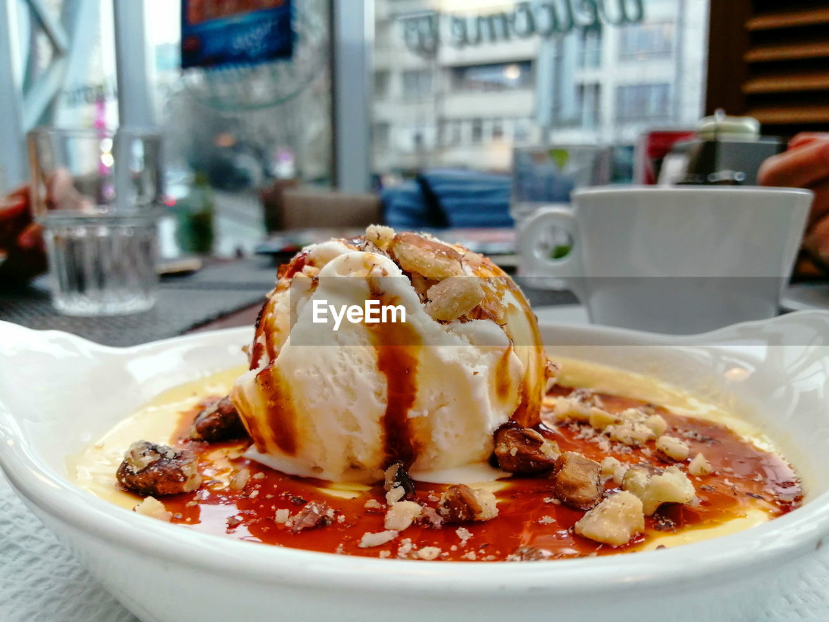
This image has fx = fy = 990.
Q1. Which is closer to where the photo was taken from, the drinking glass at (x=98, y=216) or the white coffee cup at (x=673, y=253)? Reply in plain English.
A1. From the camera's viewpoint, the closer of the drinking glass at (x=98, y=216) and the white coffee cup at (x=673, y=253) is the white coffee cup.

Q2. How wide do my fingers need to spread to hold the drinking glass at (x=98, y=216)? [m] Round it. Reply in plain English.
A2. The drinking glass at (x=98, y=216) measures 0.06m across.

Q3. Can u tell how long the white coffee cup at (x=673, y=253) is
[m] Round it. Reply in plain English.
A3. Measured along its longest side, the white coffee cup at (x=673, y=253) is about 0.11m.

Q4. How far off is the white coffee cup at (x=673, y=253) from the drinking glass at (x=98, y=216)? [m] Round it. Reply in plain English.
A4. In the real scene, the drinking glass at (x=98, y=216) and the white coffee cup at (x=673, y=253) are separated by 0.29m, point to point.

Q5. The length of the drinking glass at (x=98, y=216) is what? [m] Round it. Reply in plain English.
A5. End to end, the drinking glass at (x=98, y=216) spans about 0.09m.

